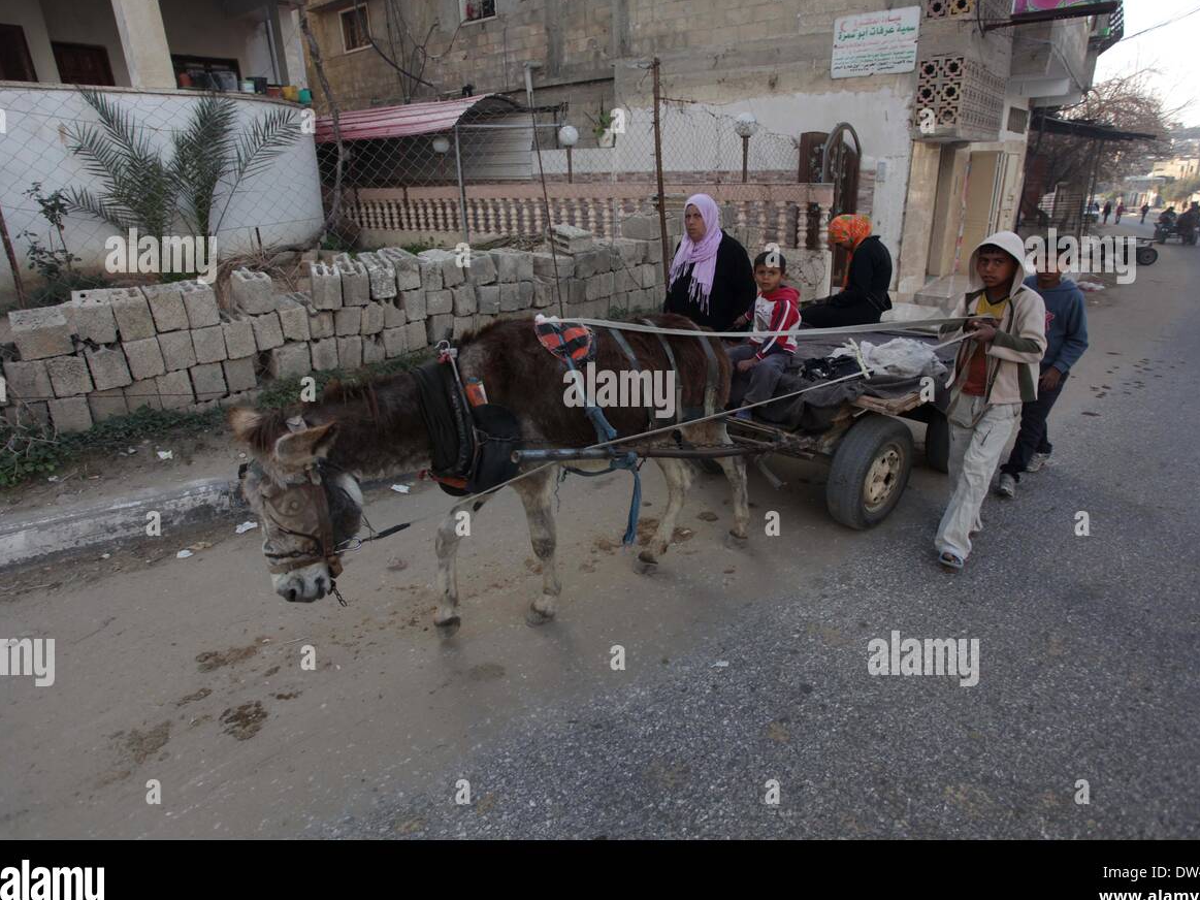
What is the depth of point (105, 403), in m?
4.93
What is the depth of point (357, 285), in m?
5.91
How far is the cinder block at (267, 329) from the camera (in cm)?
555.9
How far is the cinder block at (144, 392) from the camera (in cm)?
506.2
